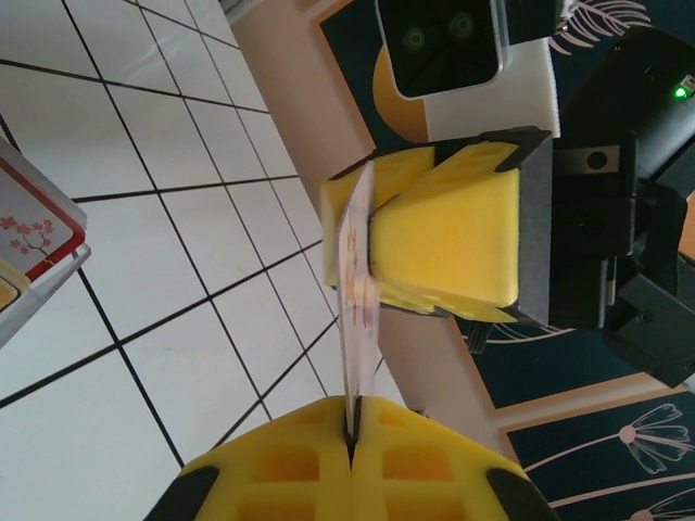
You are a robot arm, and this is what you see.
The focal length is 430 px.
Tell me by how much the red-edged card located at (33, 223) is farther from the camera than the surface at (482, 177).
About 8.3 centimeters
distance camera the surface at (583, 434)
About 64.7 centimeters
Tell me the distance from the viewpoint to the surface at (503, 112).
About 16.1 centimeters
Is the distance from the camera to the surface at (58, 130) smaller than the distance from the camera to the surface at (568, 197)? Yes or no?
No
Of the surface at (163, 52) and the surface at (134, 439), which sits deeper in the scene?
The surface at (163, 52)
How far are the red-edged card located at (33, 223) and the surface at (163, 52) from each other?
About 33.4 centimeters
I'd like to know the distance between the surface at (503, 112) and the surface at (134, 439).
About 27.2 centimeters
